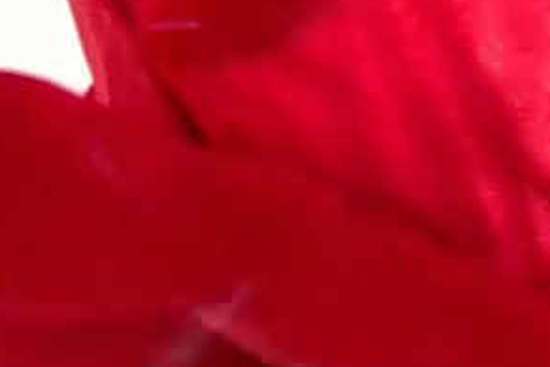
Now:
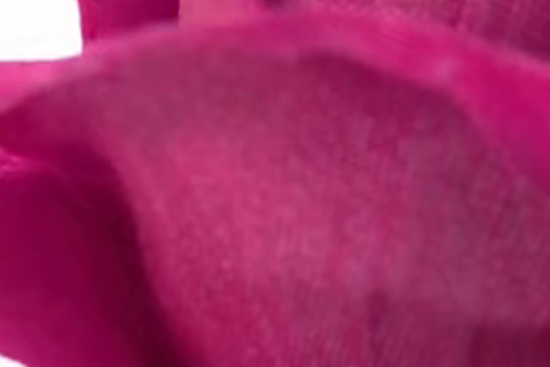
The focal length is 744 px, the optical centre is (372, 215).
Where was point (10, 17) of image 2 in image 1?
out of view
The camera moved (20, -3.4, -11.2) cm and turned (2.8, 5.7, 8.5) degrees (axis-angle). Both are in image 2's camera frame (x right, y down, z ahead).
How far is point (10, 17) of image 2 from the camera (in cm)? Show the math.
Same point in image 1: out of view, so can't triangulate
Depth ≈ 21.9 cm
